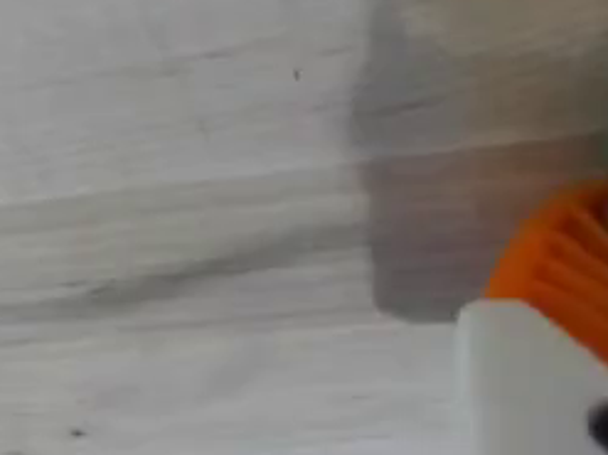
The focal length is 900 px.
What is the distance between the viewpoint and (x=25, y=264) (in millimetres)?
201

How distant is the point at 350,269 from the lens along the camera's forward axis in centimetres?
19.6

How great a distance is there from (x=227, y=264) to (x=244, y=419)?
4.7 centimetres

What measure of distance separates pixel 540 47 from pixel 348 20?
0.036 m

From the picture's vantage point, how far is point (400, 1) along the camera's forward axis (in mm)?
162

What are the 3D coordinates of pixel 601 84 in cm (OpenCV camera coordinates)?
(5.7, -2.7, 16.5)

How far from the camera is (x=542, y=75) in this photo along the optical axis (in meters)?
0.166

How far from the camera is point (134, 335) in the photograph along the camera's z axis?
0.210 meters

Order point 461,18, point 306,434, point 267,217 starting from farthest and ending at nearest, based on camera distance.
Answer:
point 306,434, point 267,217, point 461,18

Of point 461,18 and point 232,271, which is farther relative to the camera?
point 232,271

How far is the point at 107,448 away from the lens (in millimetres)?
231

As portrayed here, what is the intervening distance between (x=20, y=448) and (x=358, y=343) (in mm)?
90

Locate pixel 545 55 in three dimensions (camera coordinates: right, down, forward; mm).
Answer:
(45, -32, 164)

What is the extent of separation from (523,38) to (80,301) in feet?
0.366

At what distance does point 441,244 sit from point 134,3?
77 mm

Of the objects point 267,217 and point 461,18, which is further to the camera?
point 267,217

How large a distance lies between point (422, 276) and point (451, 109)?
0.133ft

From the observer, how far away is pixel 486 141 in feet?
0.573

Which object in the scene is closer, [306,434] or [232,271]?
[232,271]

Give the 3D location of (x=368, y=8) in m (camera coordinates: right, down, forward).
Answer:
(0.012, -0.040, 0.163)

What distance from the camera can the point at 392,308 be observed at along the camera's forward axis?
0.200 m

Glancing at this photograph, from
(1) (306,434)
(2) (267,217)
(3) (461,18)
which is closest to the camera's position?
(3) (461,18)

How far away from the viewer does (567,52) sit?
163 millimetres
